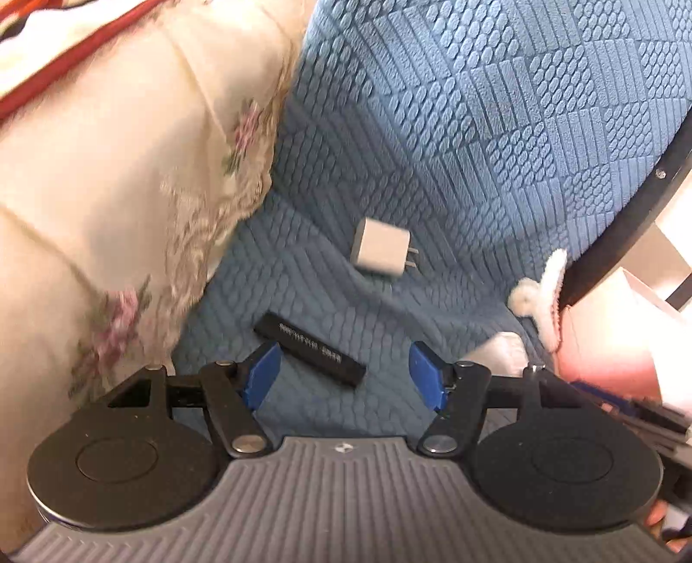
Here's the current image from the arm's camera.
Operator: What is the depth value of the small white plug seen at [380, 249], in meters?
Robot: 0.260
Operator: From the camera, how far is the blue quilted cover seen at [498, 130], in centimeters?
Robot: 20.2
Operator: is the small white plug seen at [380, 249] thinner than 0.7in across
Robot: No
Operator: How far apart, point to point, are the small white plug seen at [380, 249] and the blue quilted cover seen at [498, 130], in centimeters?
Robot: 13.2
